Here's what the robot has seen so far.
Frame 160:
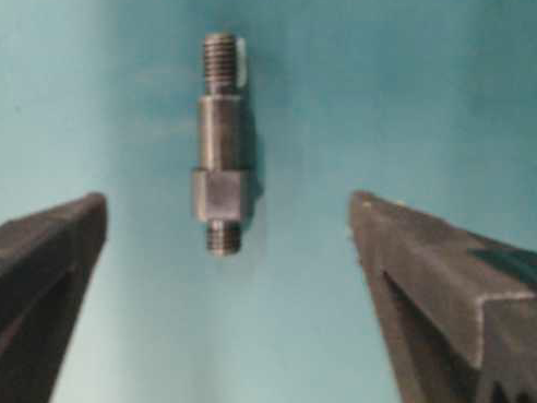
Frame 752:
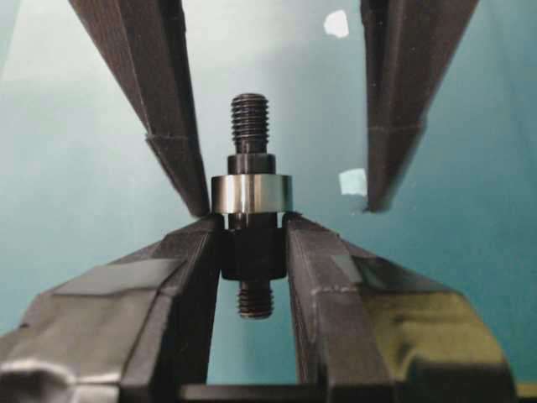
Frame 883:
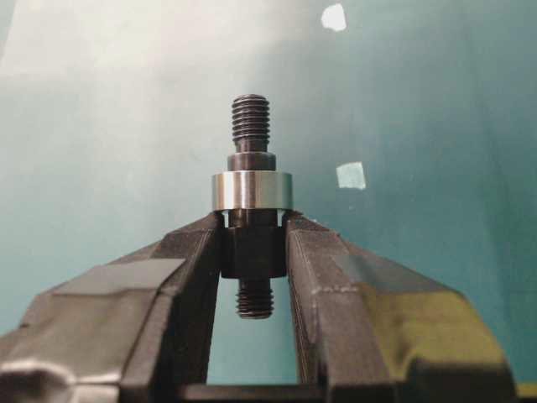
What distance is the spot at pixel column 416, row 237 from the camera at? about 22.3 cm
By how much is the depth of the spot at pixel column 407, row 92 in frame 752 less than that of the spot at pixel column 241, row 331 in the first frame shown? 12.0 cm
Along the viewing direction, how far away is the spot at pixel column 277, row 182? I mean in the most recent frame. about 15.9 cm
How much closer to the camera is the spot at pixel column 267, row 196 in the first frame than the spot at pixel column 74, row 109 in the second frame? 5.4 cm
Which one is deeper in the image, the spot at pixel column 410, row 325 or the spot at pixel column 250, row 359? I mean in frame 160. the spot at pixel column 250, row 359
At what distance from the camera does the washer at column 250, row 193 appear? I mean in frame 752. about 15.4 cm
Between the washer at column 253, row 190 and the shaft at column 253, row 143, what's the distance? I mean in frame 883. about 1.5 cm
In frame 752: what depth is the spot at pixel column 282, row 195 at about 15.7 cm
